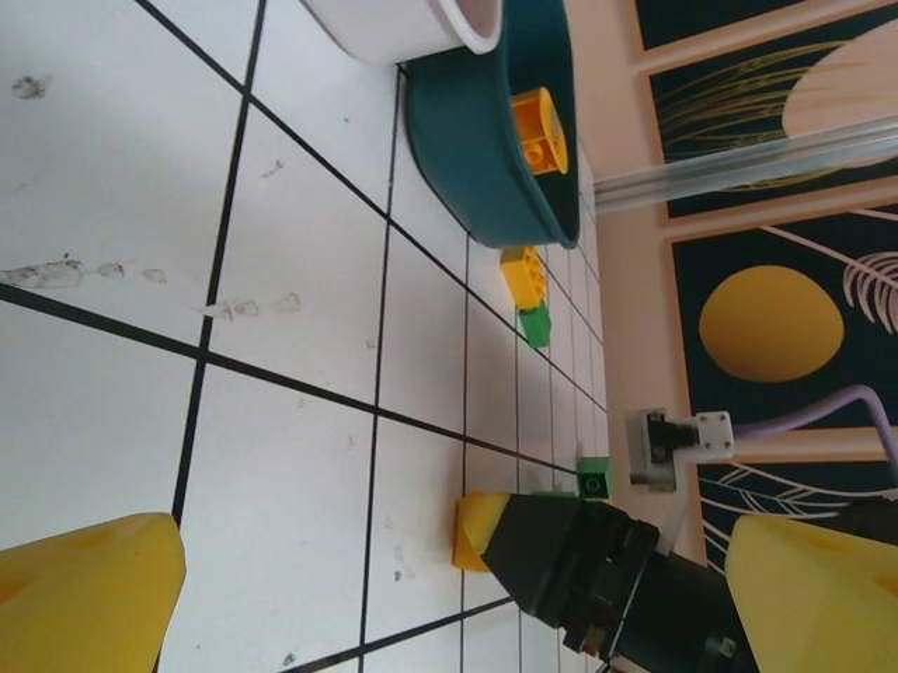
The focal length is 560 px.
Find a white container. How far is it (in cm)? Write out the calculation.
Pixel: (379, 31)
Opposite edges: (327, 32), (500, 32)
Apparent size = 500 - 327 = 173 px
Actual size ≈ 8.2 cm
Depth = focal length · actual size / apparent size = 560 · 8.2 / 173 = 26.5 cm
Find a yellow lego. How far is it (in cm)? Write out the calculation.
Pixel: (522, 269)
Opposite edges: (508, 283), (542, 270)
Apparent size = √((542 - 508)² + (283 - 270)²) = 36 px
Actual size ≈ 3.0 cm
Depth = focal length · actual size / apparent size = 560 · 3.0 / 36 = 46.7 cm
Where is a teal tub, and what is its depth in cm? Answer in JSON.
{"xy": [459, 119], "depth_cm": 29.3}
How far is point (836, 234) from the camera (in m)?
0.785
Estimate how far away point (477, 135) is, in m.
0.292
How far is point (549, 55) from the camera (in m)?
0.463
